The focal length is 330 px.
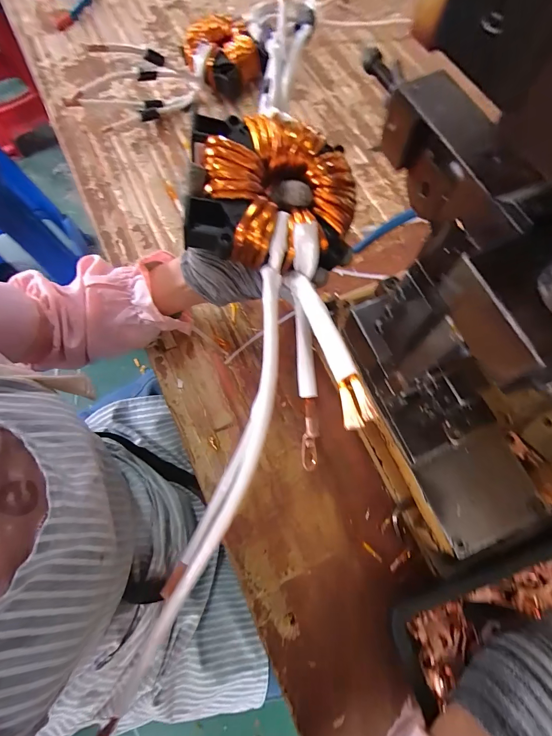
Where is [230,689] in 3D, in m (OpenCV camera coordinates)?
(-0.061, 0.427, 0.424)

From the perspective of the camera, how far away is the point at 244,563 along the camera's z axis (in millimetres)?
321

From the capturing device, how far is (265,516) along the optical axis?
1.117 feet

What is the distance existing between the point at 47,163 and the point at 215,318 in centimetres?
153.1

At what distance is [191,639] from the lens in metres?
0.42

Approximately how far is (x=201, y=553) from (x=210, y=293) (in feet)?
0.77

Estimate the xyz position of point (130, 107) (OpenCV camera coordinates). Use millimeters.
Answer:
(-227, -405, 520)

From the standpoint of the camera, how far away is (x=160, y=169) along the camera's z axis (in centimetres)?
50.7

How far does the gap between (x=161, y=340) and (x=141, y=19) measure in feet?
2.19

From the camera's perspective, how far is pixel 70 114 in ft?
1.75

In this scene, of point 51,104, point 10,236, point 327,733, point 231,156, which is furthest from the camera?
point 10,236

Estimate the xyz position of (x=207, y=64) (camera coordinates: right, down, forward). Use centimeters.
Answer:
(-10.5, -46.6, 51.8)

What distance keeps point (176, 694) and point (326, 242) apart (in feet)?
1.83

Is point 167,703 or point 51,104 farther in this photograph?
point 51,104

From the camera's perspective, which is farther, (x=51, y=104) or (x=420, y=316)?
(x=51, y=104)

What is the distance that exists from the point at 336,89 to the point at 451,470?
0.63 metres

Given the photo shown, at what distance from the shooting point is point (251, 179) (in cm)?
24.3

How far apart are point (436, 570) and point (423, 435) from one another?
0.14 metres

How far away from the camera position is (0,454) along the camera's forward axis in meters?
0.20

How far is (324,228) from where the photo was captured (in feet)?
0.86

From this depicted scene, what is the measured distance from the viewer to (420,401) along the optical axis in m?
0.29

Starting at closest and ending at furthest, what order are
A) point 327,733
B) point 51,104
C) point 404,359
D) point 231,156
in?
point 404,359, point 231,156, point 327,733, point 51,104

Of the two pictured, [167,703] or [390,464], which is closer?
[390,464]
